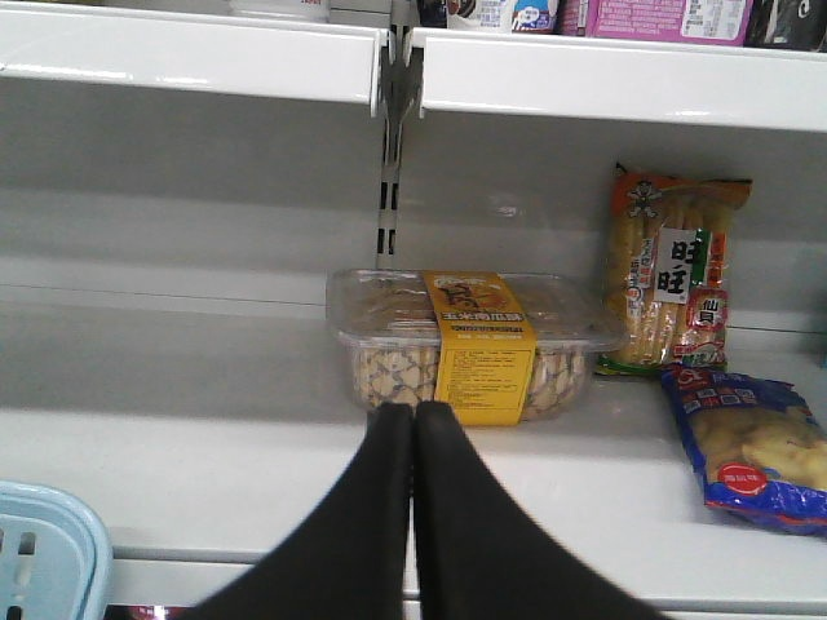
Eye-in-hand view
My camera shows the basket; should I move up or down in this frame to point straight at it?
down
How much more must the gripper move forward for its fingers to be level with the basket?
approximately 17 cm
Left of the end effector or right of it, where's the basket?
left
